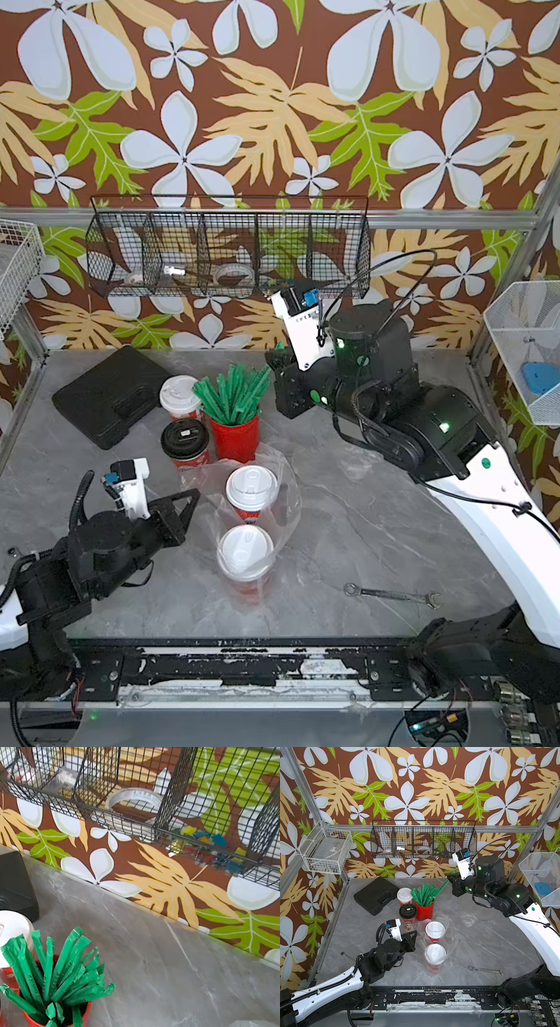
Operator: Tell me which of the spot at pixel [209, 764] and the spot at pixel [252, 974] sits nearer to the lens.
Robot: From the camera's viewpoint, the closer of the spot at pixel [209, 764] and the spot at pixel [252, 974] is the spot at pixel [209, 764].
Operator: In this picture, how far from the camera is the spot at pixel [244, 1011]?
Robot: The distance between the lens and the spot at pixel [244, 1011] is 0.576m.
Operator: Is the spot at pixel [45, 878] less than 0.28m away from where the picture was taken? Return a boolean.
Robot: False
